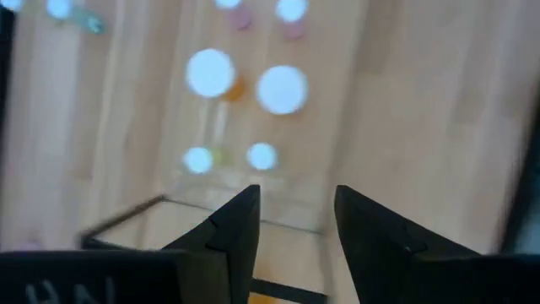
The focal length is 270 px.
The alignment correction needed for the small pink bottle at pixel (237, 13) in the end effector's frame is 5.0 cm left and 10.0 cm up.
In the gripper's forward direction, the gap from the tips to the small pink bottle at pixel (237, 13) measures 24.2 cm.
